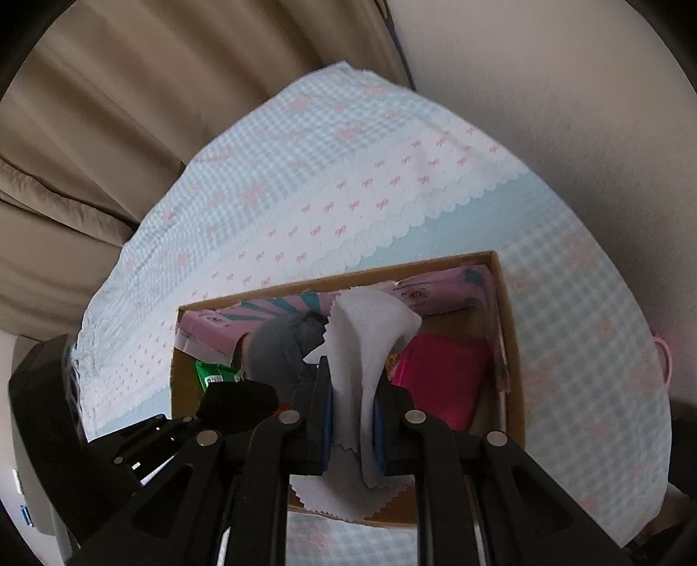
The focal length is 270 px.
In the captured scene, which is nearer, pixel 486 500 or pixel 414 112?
pixel 486 500

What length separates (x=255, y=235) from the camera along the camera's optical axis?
39.4cm

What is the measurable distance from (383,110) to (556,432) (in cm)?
49.5

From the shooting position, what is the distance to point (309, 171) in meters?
0.390

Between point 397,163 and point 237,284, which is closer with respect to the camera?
point 397,163

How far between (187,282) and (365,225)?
1.166 feet

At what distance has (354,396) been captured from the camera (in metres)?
0.097

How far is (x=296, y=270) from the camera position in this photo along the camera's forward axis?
1.076ft

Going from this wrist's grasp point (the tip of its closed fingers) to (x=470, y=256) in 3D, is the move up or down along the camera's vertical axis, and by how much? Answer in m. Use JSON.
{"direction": "up", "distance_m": 0.059}

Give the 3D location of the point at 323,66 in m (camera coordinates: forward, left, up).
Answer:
(0.528, 0.073, 0.613)

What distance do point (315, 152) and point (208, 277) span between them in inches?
11.02

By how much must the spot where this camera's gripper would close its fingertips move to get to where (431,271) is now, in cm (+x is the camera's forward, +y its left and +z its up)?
(4.0, -5.2, 5.0)

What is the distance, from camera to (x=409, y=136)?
33.3 centimetres

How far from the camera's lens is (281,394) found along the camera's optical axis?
199 millimetres

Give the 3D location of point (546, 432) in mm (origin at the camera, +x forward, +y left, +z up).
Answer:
(163, -171, -122)

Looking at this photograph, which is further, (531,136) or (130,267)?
(130,267)

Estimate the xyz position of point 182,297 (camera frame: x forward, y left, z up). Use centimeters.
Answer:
(43.1, 31.6, -0.9)

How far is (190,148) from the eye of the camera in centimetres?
58.1

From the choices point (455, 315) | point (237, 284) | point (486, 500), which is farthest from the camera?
point (237, 284)

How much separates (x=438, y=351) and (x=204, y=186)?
0.568 m

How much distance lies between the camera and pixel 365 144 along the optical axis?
0.362m

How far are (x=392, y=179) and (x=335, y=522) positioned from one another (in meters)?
0.411

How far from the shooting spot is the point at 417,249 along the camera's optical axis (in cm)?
27.2

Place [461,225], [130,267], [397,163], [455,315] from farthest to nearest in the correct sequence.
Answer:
[130,267]
[397,163]
[461,225]
[455,315]

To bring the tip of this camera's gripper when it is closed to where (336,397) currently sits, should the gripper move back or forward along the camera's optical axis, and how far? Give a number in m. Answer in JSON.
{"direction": "back", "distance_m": 0.032}

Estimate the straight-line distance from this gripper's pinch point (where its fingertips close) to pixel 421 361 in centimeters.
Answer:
7.9

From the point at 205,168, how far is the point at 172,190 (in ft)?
0.395
